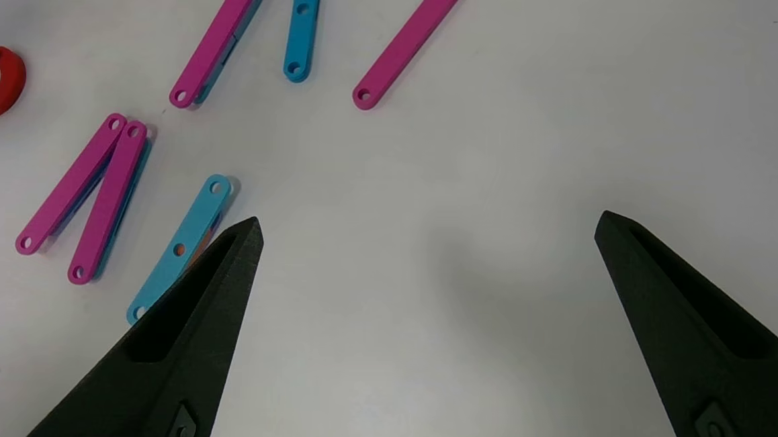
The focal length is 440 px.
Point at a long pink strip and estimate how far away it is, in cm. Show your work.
Position in the image: (131, 141)
Endpoints: (77, 284), (139, 122)
Span in pixels = √((139 - 77)² + (284 - 122)²) = 173 px
Real span ≈ 12.9 cm
Depth = focal length · real span / span in pixels = 440 · 12.9 / 173 = 32.8 cm
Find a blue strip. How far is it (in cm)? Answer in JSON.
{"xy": [202, 217], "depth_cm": 30.3}
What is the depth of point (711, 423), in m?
0.080
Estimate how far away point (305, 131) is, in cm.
31.6
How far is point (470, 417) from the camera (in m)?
0.252
